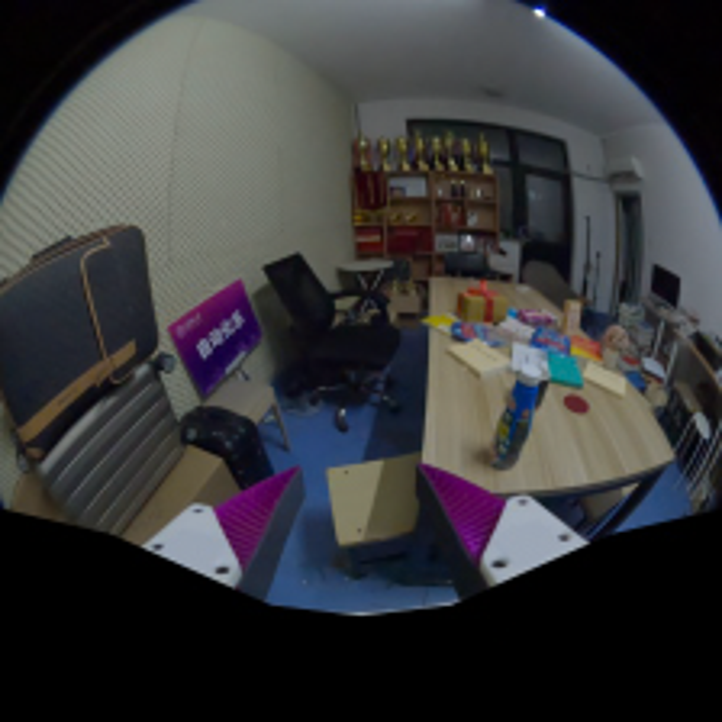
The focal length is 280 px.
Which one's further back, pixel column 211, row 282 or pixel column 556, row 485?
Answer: pixel column 211, row 282
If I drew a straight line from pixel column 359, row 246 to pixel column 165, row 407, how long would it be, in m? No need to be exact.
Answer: 3.2
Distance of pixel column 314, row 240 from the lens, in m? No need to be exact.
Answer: 2.4
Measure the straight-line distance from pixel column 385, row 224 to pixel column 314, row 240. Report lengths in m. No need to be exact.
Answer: 1.2
